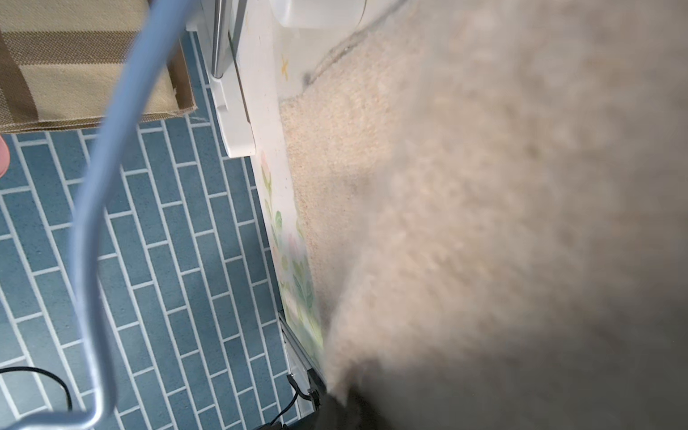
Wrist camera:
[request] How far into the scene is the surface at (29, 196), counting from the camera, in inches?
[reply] ~18.4in.
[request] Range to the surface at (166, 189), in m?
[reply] ~0.553m.
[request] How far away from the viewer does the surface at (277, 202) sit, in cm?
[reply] ~43.7cm.
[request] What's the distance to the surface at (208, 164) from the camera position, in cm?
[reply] ~58.2cm.
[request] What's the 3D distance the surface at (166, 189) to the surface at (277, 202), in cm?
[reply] ~26.1cm.
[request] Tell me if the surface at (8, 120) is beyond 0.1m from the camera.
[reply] Yes.
